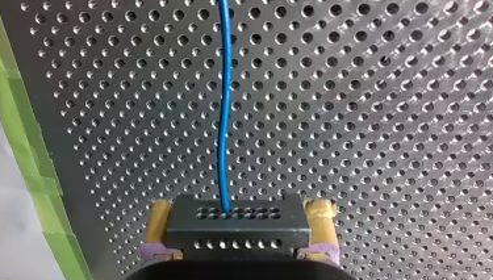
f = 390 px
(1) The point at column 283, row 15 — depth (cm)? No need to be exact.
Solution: 31
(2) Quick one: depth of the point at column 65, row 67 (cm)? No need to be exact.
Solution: 35
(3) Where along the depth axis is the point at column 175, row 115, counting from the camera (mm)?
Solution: 368
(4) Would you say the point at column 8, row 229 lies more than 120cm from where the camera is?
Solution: no
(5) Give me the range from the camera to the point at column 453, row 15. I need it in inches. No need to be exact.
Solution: 12
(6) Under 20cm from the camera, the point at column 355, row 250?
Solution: no
